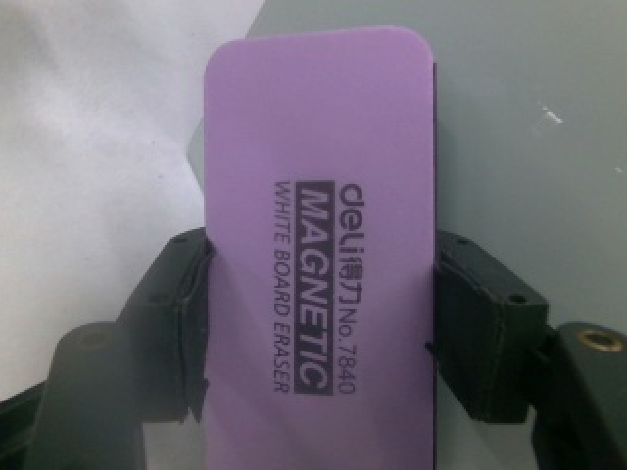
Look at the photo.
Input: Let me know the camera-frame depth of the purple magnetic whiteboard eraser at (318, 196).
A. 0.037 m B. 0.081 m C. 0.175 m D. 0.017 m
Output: B
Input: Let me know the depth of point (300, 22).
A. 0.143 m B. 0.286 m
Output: A
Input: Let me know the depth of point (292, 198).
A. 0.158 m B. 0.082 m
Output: B
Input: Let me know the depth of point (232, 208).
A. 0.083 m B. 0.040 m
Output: A
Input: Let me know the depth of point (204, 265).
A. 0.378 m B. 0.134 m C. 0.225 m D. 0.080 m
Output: D
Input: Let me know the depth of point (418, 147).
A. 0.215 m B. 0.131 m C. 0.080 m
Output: C
